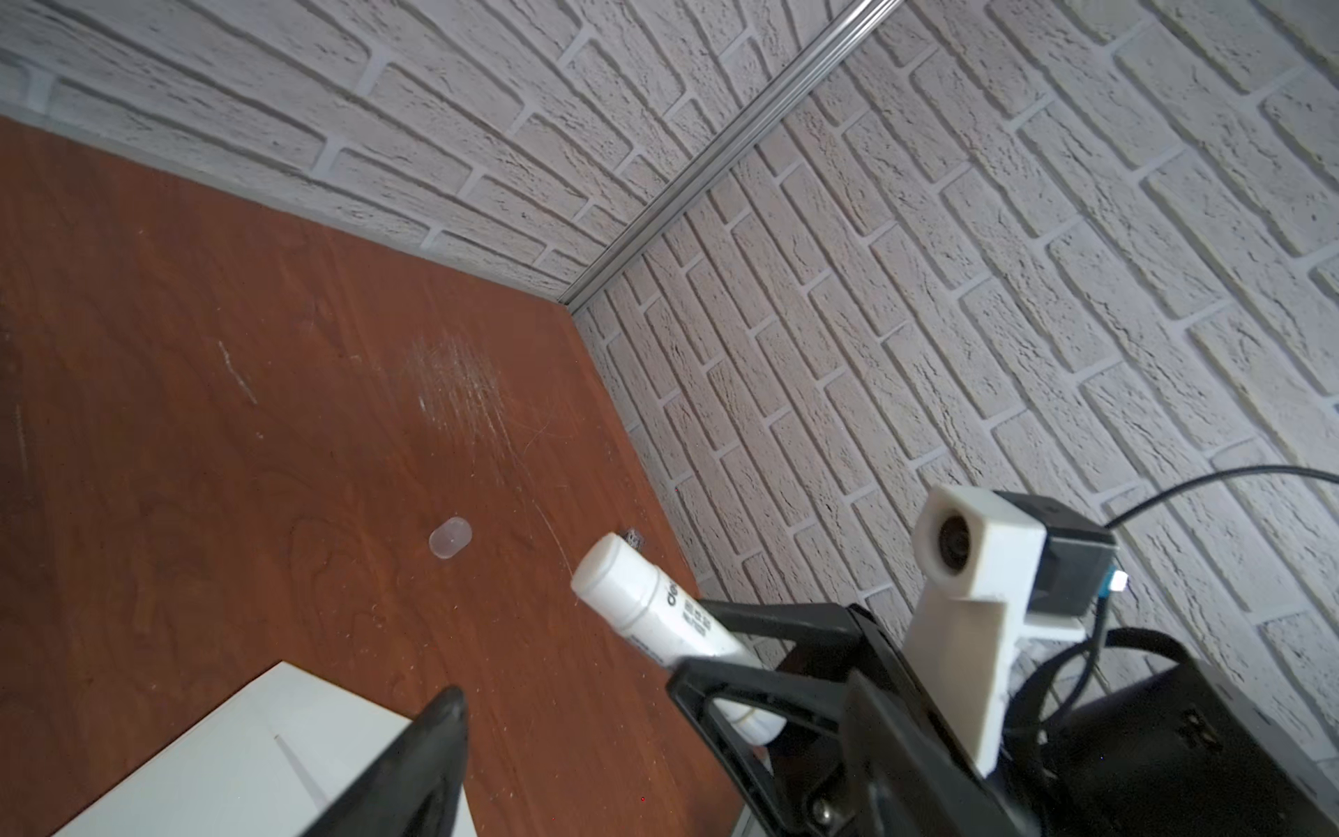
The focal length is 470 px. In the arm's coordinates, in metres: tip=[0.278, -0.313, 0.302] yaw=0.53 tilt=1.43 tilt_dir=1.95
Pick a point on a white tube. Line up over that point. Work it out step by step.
White tube: at (653, 614)
Spot straight below the gripper: below the picture
Offset right in the picture: about 0.030 m
Offset up in the picture: about 0.046 m
Picture right, in the arm's axes = (cos(yaw), sin(yaw)) = (cos(0.53), sin(0.53)) = (0.863, 0.506)
Picture up, in the arm's axes = (-sin(yaw), cos(yaw)) = (-0.506, 0.863)
Move = offset right * picture right + offset up * picture up = 0.030 * (0.863, 0.506) + 0.046 * (-0.506, 0.863) = (0.003, 0.055) m
Goal = tip + move = (0.278, -0.313) + (0.003, 0.055) = (0.281, -0.258) m
Length of the move = sqrt(0.003^2 + 0.055^2) = 0.055 m
Already lined up (within 0.02 m)? 0.055 >= 0.02, so no
